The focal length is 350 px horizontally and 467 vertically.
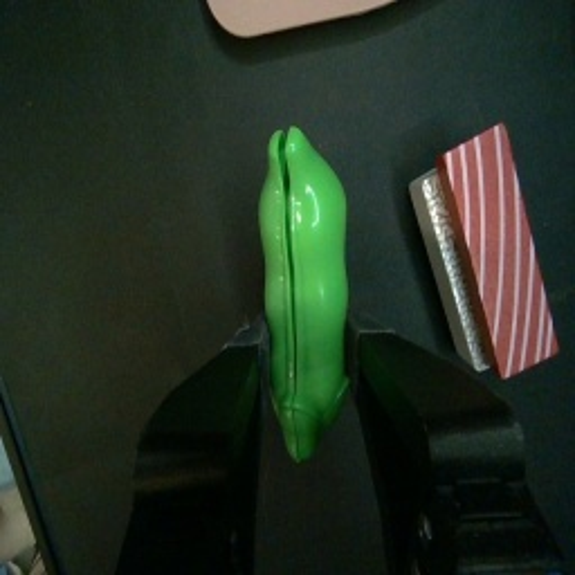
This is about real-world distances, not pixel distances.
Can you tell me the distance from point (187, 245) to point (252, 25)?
0.265 feet

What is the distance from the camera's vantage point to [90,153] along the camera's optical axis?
16.9 centimetres

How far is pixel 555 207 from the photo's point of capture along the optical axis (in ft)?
0.54

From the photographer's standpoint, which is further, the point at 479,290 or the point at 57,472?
the point at 57,472

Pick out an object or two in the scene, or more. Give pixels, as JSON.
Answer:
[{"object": "pea", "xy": [299, 281]}]

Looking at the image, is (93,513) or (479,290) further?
(93,513)

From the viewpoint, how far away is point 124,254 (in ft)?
0.57

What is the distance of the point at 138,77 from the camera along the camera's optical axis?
0.17m

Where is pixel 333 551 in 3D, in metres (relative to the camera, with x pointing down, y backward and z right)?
(0.105, -0.184, 0.023)

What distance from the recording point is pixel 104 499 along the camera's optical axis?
0.18m

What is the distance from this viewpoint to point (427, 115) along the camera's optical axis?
162 mm

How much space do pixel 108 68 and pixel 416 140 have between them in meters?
0.15

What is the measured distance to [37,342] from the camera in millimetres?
177

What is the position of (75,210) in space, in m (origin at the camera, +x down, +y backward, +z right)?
(-0.028, -0.171, -0.105)

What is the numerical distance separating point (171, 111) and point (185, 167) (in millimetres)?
20

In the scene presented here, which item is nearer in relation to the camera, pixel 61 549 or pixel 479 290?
pixel 479 290

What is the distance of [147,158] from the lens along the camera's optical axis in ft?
0.55

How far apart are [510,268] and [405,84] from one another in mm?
76
